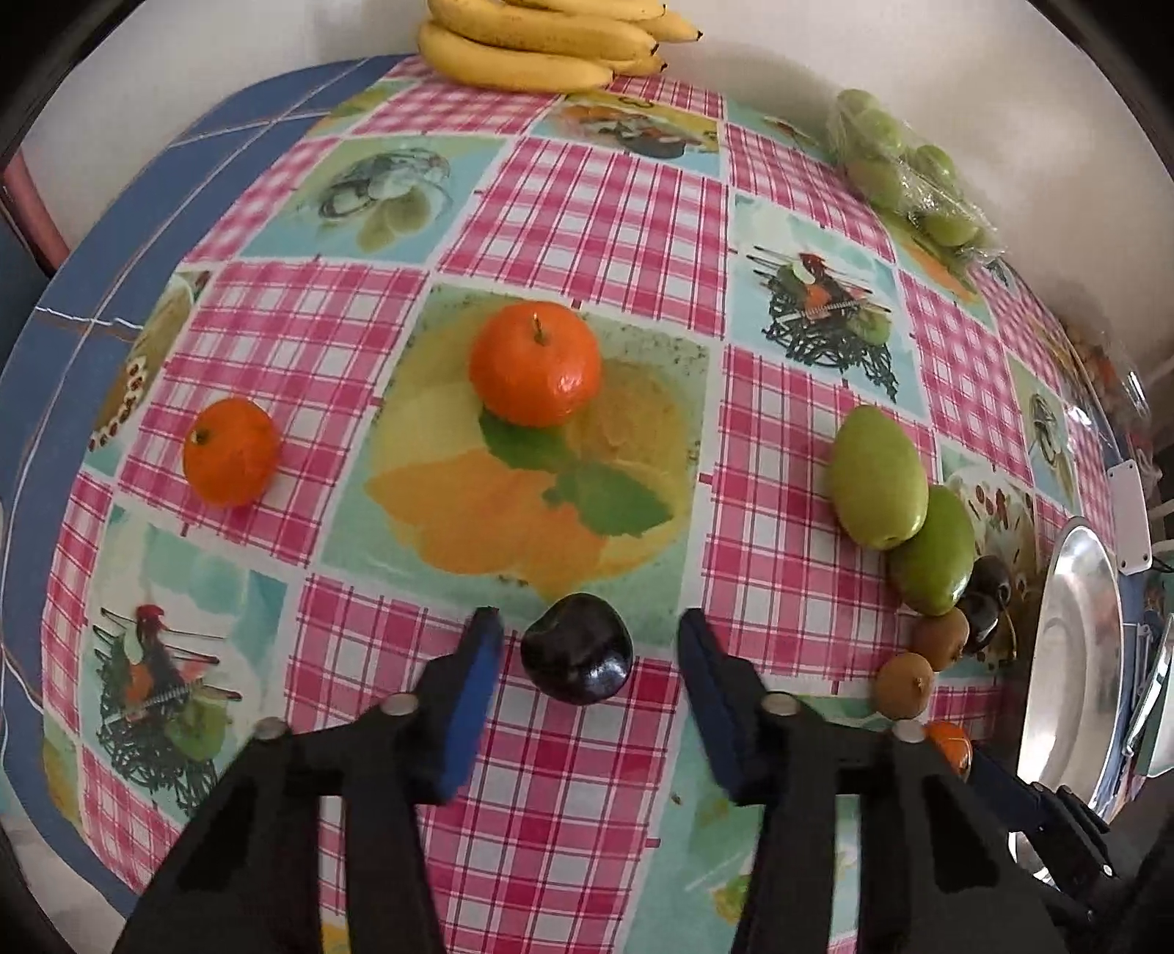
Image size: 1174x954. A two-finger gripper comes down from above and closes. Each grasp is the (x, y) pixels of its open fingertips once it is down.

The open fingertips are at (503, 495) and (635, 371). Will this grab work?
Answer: No

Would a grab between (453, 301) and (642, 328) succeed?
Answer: No

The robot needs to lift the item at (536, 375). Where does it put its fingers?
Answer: [[441, 380], [627, 390]]

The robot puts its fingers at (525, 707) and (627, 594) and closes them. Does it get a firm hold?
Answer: Yes

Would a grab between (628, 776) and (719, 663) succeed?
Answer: No

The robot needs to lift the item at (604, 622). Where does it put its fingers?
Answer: [[542, 729], [612, 569]]

